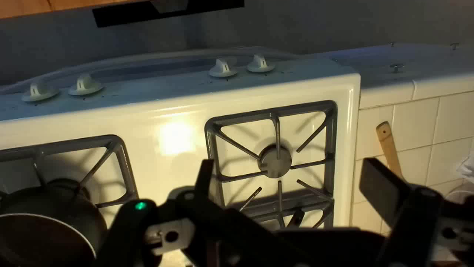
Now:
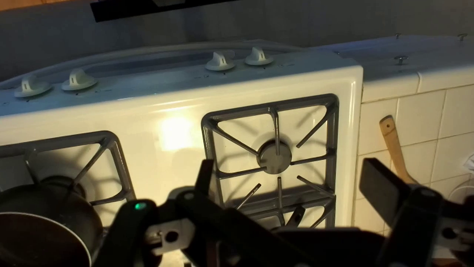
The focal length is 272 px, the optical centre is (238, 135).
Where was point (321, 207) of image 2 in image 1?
[320, 211]
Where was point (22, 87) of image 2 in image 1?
[30, 91]
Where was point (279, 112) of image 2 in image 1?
[280, 118]
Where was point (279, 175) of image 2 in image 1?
[279, 179]
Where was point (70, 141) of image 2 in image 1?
[77, 144]
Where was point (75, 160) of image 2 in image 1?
[81, 163]
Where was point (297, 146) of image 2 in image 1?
[297, 150]
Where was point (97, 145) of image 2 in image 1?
[104, 149]
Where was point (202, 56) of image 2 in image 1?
[204, 63]
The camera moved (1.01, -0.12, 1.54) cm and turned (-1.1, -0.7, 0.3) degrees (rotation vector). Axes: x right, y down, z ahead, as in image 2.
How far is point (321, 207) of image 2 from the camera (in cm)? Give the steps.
In image 1: (320, 211)
Lens distortion: small
With the camera's turn undone = (320, 211) rotated by (1.1, 0.7, -0.3) degrees = (324, 205)
Disparity in x = 324 - 321 = 3 px, too small to triangulate
Estimated depth: about 62.4 cm
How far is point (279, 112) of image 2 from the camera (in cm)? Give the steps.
In image 1: (280, 118)
Lens distortion: small
With the camera's turn undone = (280, 118) rotated by (1.1, 0.7, -0.3) degrees = (283, 112)
Disparity in x = 283 - 279 = 4 px, too small to triangulate
Estimated depth: about 51.7 cm
